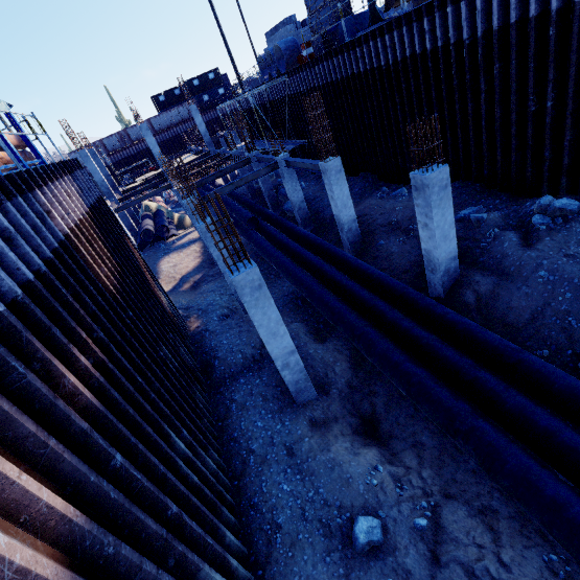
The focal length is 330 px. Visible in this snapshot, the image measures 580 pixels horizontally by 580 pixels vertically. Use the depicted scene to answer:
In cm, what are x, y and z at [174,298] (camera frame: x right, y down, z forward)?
(-632, 46, 1804)

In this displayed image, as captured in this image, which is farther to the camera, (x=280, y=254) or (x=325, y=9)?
(x=325, y=9)

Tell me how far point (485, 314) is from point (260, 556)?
7.50 m

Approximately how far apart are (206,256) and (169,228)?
647 cm

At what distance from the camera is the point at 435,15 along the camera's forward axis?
35.0 feet

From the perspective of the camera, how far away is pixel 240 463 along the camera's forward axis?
26.7 feet

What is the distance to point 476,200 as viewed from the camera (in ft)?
38.6

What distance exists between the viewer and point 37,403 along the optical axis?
325cm

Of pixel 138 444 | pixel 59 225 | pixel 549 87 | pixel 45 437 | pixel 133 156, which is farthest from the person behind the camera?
pixel 133 156

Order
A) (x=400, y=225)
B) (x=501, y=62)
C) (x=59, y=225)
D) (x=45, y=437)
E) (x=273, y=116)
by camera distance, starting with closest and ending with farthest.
(x=45, y=437) → (x=59, y=225) → (x=501, y=62) → (x=400, y=225) → (x=273, y=116)

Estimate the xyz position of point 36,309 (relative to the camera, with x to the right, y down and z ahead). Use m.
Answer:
(-3.04, 0.24, 3.94)

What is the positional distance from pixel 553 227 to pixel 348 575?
30.5ft

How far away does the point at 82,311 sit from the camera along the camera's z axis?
16.7 ft

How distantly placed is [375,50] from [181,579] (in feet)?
55.3

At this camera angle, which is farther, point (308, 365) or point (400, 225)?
point (400, 225)

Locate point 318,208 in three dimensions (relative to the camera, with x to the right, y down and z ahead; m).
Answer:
(1.59, -4.65, 19.20)

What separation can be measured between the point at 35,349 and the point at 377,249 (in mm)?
11598

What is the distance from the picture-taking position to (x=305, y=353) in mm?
10558

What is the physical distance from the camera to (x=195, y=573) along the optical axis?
14.4 feet

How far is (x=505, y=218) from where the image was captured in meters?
10.3

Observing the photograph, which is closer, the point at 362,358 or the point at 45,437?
the point at 45,437

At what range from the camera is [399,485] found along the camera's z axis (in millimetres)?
6809

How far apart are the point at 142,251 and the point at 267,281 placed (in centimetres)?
1271
